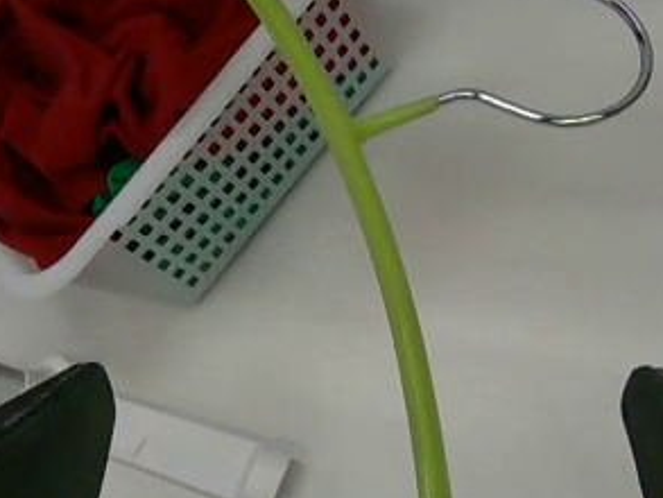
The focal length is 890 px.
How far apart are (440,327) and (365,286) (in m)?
0.053

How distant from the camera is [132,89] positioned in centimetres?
42.9

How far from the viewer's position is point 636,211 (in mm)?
376

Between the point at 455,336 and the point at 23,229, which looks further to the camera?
the point at 23,229

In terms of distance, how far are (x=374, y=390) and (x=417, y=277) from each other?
2.32 inches

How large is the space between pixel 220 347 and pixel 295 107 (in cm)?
13.4

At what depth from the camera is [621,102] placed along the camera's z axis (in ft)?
1.308

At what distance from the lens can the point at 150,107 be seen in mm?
420

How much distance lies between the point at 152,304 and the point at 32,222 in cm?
11.3

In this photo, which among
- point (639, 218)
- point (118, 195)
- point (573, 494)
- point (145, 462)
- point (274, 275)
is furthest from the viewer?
point (274, 275)

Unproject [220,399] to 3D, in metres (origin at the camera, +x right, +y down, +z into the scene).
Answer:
(-0.057, 0.078, 0.461)

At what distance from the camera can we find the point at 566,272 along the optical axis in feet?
1.249

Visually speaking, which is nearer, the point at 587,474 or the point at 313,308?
the point at 587,474

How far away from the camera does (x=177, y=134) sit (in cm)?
40.8

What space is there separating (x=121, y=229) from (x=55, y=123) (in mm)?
59

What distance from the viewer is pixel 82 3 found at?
0.467 meters

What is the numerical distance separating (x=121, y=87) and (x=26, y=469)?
32.7 cm

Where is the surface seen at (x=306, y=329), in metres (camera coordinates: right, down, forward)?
(-0.012, 0.041, 0.451)

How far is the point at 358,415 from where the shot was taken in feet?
1.336

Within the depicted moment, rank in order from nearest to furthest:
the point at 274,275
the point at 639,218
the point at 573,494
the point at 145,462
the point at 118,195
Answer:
1. the point at 573,494
2. the point at 639,218
3. the point at 118,195
4. the point at 145,462
5. the point at 274,275

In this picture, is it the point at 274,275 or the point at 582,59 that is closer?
the point at 582,59

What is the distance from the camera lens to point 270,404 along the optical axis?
440 millimetres

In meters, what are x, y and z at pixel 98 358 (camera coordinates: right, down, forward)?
(-0.139, 0.066, 0.536)
